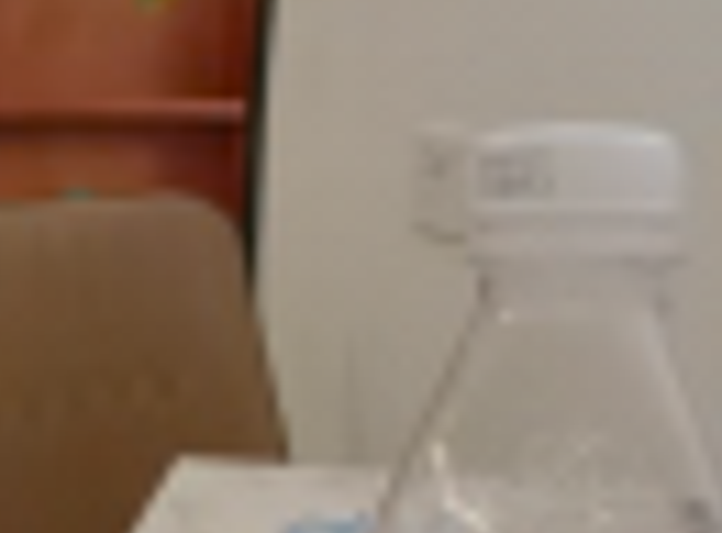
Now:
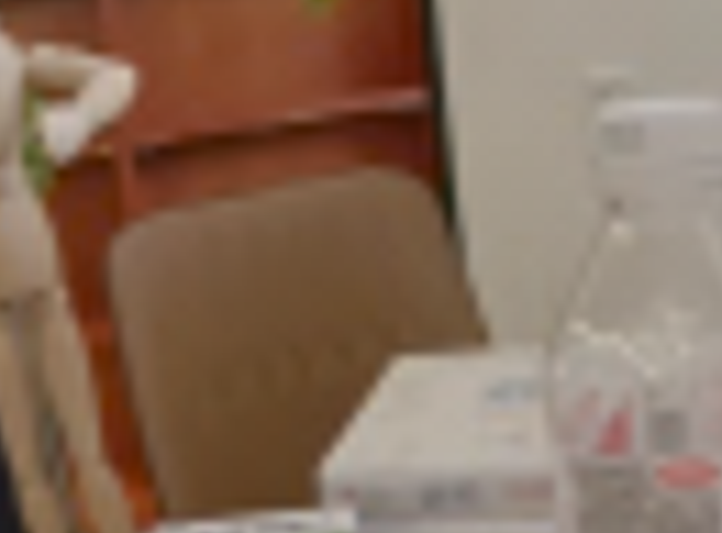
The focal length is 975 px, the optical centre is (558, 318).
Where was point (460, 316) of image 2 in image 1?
[249, 370]
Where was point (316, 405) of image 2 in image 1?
[85, 445]
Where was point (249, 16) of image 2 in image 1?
out of view
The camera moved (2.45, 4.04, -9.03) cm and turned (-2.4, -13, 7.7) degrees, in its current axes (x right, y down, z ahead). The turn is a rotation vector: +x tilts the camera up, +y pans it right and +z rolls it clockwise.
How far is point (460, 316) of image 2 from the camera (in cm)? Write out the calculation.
Same point in image 1: (249, 370)
Lens distortion: too large to triangulate
Depth by eye ~ 107.6 cm
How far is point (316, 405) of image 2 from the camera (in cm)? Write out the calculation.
Same point in image 1: (85, 445)
Lens distortion: too large to triangulate
Depth by eye ~ 100.4 cm
